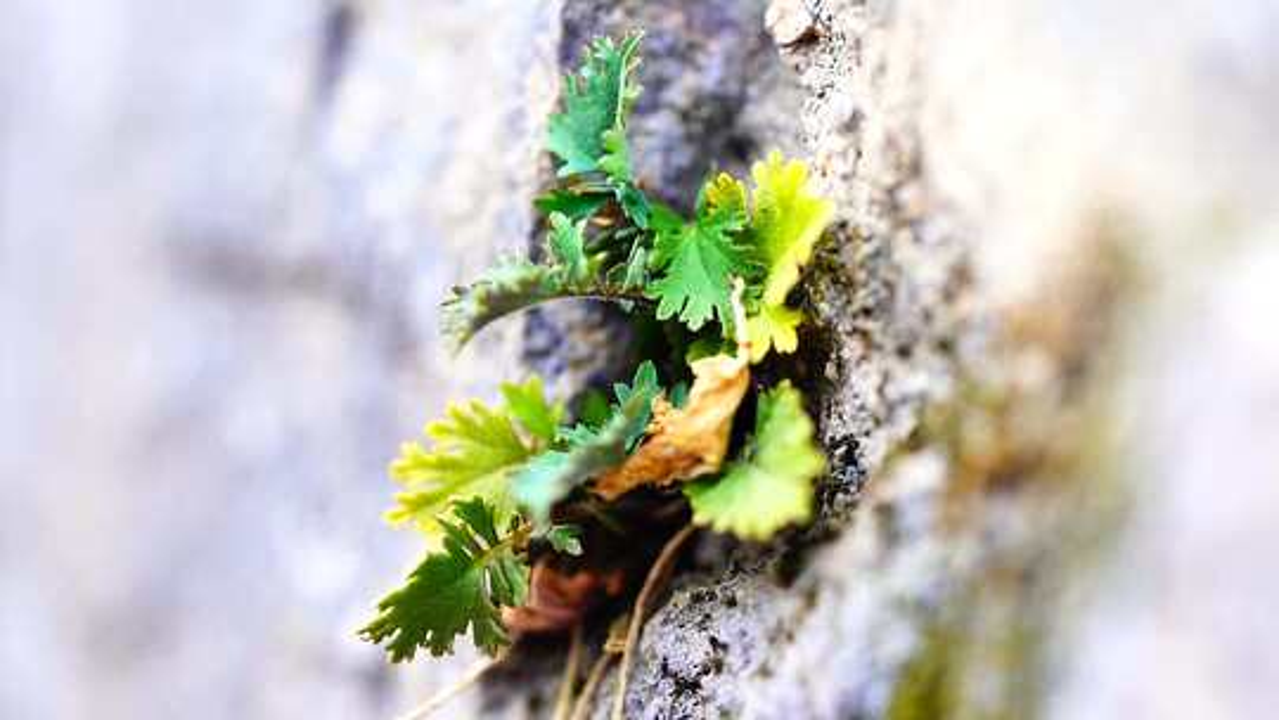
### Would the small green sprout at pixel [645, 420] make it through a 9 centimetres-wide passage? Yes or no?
Yes

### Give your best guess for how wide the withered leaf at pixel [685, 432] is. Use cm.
1.3 centimetres

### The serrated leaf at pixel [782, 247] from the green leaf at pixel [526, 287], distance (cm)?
3.8 centimetres

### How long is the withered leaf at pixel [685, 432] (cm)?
2.7 centimetres

